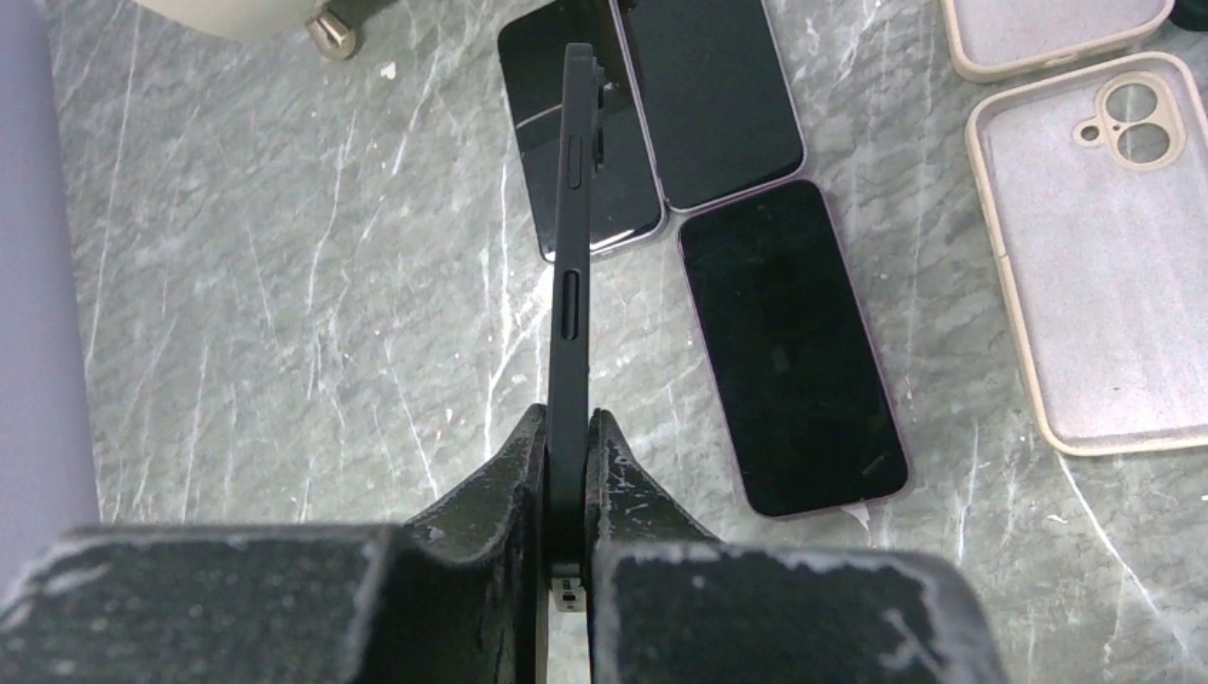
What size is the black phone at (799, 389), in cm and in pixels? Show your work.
Physical size ≈ 14.5 cm
Edges: (741, 199), (835, 506)
Size in pixels = √((835 − 741)² + (506 − 199)²) = 321 px
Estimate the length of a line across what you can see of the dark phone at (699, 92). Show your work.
Physical size ≈ 6.9 cm
Edges: (643, 107), (783, 71)
Size in pixels = √((783 − 643)² + (107 − 71)²) = 145 px
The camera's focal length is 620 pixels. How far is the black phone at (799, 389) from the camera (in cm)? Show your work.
Distance = focal length × physical size / size in pixels = 620 × 14.5 / 321 = 28.0 cm
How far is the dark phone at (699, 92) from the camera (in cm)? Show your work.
Distance = focal length × physical size / size in pixels = 620 × 6.9 / 145 = 29.5 cm
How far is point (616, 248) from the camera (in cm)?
32.0
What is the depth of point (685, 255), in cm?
29.7
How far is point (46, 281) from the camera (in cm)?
48.4
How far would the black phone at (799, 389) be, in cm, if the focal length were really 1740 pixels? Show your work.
Distance = focal length × physical size / size in pixels = 1740 × 14.5 / 321 = 78.6 cm
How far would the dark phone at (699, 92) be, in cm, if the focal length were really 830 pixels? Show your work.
Distance = focal length × physical size / size in pixels = 830 × 6.9 / 145 = 39.5 cm
